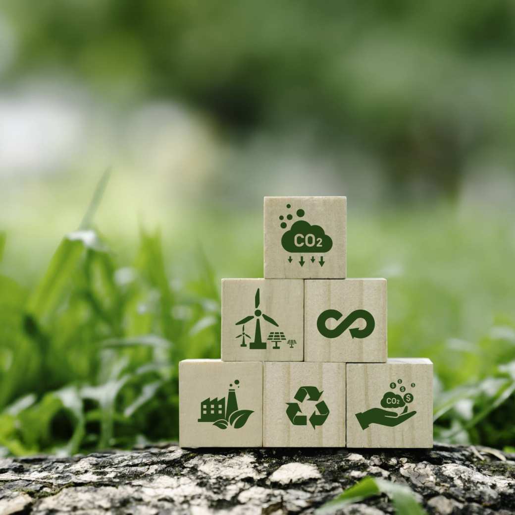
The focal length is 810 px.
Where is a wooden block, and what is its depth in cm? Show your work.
Pixel: (389, 403)
Edges: (362, 446), (421, 358)
Apparent size = √((421 − 362)² + (446 − 358)²) = 106 px
Real size ≈ 3.8 cm
Distance = focal length × real size ÷ apparent size = 810 × 3.8 ÷ 106 = 29.0 cm
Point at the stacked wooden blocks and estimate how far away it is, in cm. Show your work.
Pixel: (305, 351)
Edges: (300, 198), (307, 446)
Apparent size = √((307 − 300)² + (446 − 198)²) = 248 px
Real size ≈ 9.0 cm
Distance = focal length × real size ÷ apparent size = 810 × 9.0 ÷ 248 = 29.4 cm
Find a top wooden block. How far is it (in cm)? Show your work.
Pixel: (305, 237)
Edges: (264, 240), (345, 234)
Apparent size = √((345 − 264)² + (240 − 234)²) = 81 px
Real size ≈ 3.0 cm
Distance = focal length × real size ÷ apparent size = 810 × 3.0 ÷ 81 = 30.0 cm
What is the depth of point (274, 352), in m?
0.294
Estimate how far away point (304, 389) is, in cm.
29.2
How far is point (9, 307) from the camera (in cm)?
35.5
